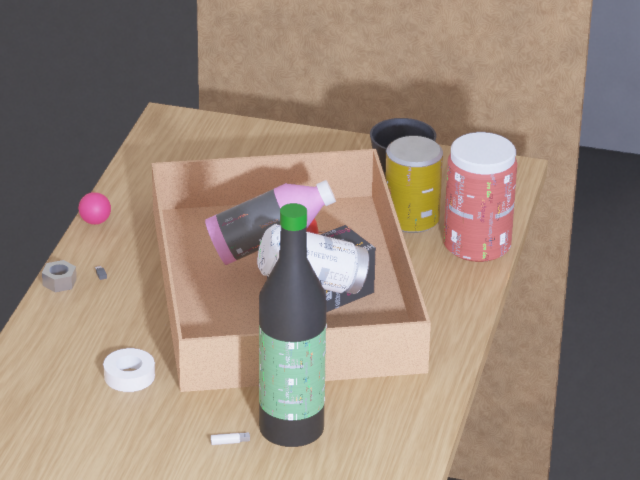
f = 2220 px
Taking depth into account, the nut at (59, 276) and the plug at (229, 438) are 1.3ft apart.
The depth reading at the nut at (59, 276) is 9.2ft.
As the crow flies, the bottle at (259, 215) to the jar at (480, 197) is 0.9ft.
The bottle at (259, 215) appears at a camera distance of 9.1ft.
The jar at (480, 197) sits 9.3ft from the camera.
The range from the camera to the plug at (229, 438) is 8.4ft.
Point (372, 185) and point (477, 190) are 0.7ft apart.
